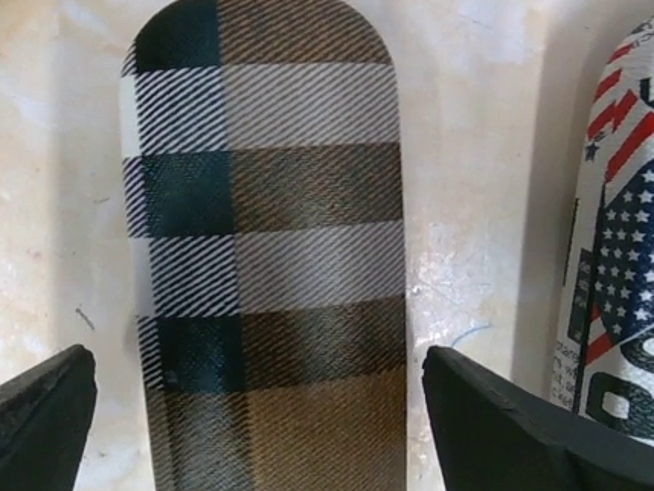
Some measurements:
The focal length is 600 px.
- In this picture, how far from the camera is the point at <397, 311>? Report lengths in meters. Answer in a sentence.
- The range from the camera to the point at <397, 311> is 0.133 m.
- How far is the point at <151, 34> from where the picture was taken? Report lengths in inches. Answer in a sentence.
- The distance between the lens and the point at <151, 34> is 4.7 in.
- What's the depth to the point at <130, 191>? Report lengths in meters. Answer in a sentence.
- Measured from the camera, the point at <130, 191> is 0.121 m away.
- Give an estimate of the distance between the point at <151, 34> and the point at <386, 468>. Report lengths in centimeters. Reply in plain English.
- Straight-line distance, the point at <151, 34> to the point at <386, 468>: 10.7 cm.
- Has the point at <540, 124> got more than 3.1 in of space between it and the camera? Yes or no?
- yes
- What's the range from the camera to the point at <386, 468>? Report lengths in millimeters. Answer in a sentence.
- Along the camera's viewing axis, the point at <386, 468> is 136 mm out.
